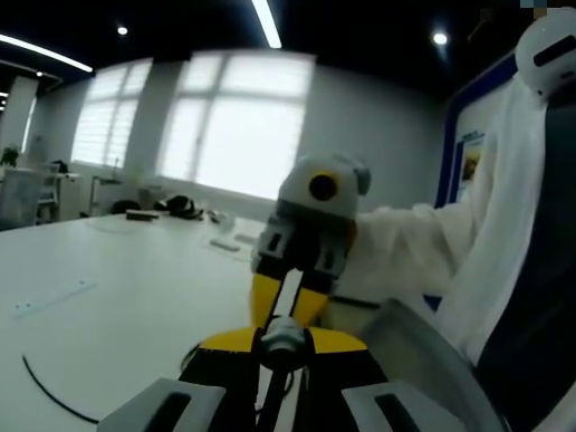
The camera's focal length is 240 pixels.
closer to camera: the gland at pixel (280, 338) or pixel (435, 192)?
The gland at pixel (280, 338)
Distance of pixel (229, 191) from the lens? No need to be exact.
Approximately 2.5 meters
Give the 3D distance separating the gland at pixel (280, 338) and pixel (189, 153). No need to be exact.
Approximately 2.8 meters
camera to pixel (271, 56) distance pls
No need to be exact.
Approximately 2.3 meters
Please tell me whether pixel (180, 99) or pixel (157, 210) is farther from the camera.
Pixel (180, 99)
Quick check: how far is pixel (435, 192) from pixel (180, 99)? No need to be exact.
Approximately 3.2 meters
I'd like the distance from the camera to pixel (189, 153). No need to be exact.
Approximately 2.5 meters
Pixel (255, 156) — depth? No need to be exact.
Approximately 2.4 meters
